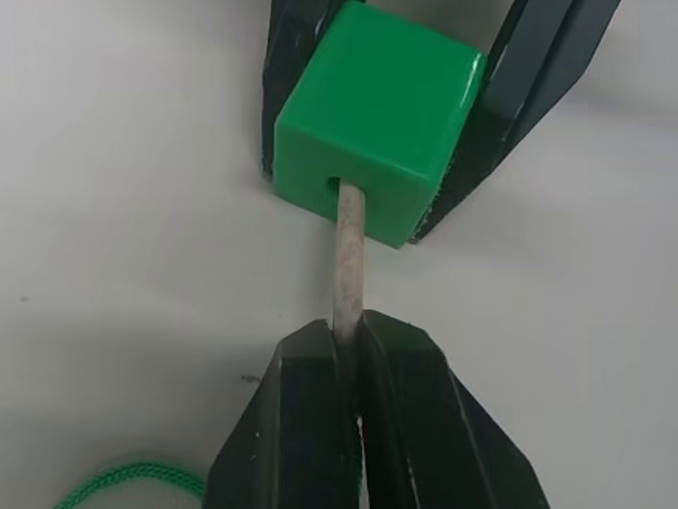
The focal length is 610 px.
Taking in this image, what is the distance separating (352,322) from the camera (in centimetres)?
9.8

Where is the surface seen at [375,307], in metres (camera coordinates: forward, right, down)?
(0.119, 0.007, 0.010)

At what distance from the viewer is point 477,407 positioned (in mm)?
72

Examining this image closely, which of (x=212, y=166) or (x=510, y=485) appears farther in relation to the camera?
(x=212, y=166)

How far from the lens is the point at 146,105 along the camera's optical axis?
130 mm

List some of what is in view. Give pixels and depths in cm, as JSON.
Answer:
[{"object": "bright green block", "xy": [376, 118], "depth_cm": 10.6}]

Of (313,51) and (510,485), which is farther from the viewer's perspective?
(313,51)

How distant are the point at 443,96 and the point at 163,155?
5.7 centimetres

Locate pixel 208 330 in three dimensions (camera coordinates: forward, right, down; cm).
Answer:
(11.1, -2.4, 1.4)

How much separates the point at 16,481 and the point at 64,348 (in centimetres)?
2.4

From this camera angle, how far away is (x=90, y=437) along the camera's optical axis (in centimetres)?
10.1

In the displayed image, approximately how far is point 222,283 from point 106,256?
0.076 feet

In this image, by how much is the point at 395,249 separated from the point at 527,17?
1.89 inches

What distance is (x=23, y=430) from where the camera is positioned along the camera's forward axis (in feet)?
0.329

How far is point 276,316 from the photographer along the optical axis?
114mm

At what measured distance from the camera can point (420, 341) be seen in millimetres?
80

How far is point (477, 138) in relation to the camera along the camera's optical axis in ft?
0.372

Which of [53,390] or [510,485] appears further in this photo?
[53,390]
